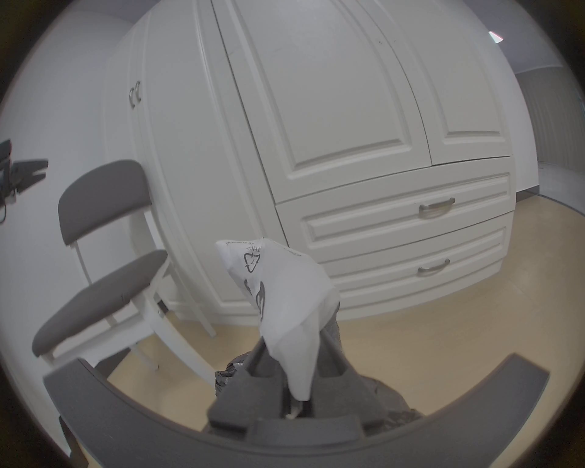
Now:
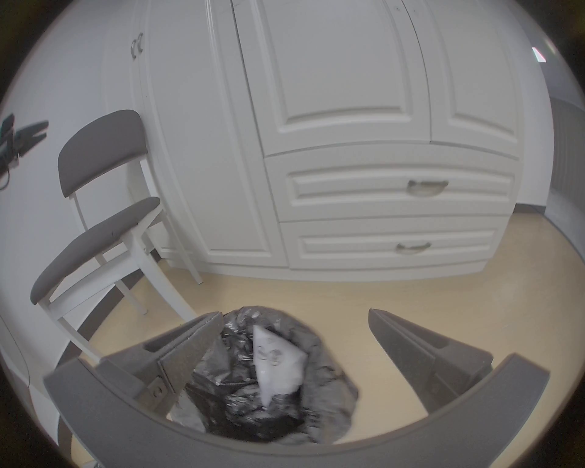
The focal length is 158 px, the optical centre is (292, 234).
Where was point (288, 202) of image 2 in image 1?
[305, 246]
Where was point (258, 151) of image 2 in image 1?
[269, 199]
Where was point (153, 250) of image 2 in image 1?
[159, 302]
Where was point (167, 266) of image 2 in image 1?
[176, 319]
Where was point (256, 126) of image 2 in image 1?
[265, 173]
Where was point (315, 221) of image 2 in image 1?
[334, 262]
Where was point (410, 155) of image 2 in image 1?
[416, 181]
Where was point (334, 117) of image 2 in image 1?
[340, 157]
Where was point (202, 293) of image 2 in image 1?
[218, 347]
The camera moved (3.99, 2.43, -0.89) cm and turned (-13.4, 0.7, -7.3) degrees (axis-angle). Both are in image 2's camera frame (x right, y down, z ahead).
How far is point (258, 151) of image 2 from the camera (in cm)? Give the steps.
Match in image 1: (269, 199)
Lens distortion: too large to triangulate
Depth by eye: about 35.7 cm
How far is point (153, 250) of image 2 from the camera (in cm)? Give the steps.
Match in image 1: (159, 302)
Lens distortion: too large to triangulate
Depth by eye: about 85.8 cm
